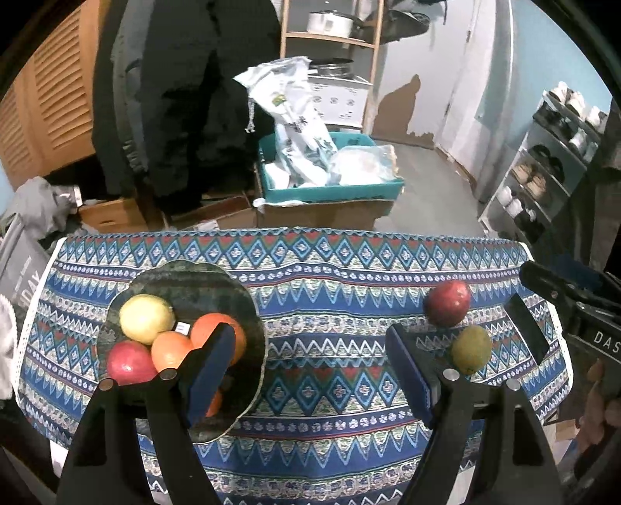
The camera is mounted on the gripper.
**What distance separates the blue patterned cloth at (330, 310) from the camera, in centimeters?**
About 30.4 cm

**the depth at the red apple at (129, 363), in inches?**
About 7.7 in

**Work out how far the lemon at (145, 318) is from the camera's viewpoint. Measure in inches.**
About 9.5 in

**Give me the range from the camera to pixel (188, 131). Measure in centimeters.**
About 46.5 cm

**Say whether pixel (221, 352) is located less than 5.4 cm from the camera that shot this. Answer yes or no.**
No

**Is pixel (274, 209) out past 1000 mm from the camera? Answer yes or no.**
No

